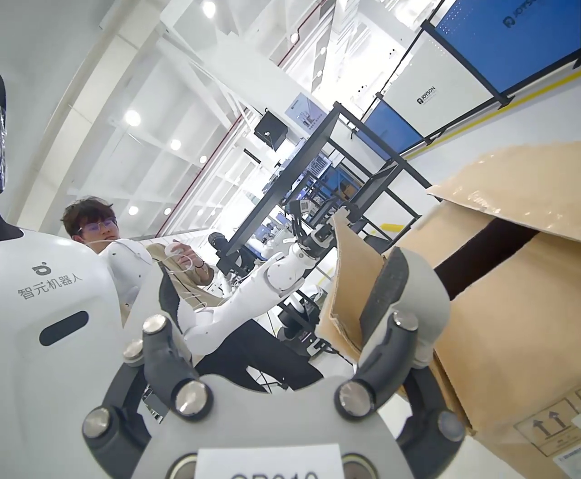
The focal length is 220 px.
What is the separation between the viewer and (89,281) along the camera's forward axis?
0.326 meters

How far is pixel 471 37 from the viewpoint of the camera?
1655 millimetres

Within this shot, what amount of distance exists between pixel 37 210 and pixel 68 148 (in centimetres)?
111.3

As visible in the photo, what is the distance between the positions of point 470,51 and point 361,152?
6.461 ft

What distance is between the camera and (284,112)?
3.687 m

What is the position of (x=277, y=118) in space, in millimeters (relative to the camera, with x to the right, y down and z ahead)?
(-80, -2033, 3622)

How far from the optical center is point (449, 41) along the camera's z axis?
1.805 metres

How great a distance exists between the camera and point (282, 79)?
3571 millimetres

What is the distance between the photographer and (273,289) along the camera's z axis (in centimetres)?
59.1

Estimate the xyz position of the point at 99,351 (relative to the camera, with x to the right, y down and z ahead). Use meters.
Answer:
(-0.257, 0.157, 0.302)

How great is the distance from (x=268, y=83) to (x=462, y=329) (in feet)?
14.595

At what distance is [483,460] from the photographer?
21.4cm

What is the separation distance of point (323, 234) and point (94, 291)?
0.427 meters

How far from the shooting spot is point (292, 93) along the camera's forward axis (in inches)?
140.45

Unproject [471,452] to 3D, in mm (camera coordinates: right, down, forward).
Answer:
(224, 248, 230)

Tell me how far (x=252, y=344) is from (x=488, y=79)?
3.023 meters

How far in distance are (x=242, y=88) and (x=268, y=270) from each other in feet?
14.084

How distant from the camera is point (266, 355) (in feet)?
3.064
